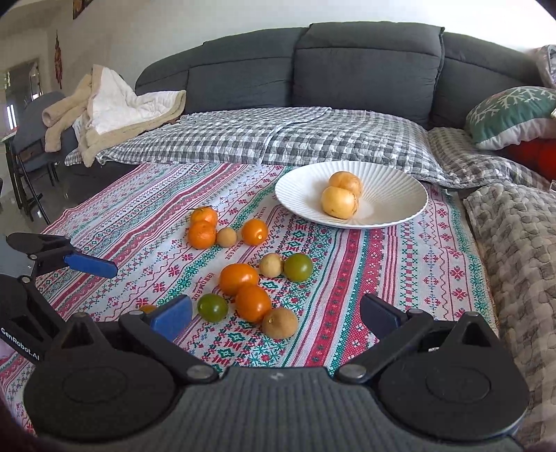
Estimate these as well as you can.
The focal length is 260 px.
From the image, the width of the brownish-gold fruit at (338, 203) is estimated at 4.8 centimeters.
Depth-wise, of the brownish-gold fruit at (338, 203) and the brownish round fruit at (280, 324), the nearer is the brownish round fruit.
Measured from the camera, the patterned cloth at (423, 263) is 25.1 centimeters away.
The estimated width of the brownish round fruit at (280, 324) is 2.9 centimeters.
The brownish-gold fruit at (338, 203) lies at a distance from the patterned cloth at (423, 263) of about 12.6 centimeters.
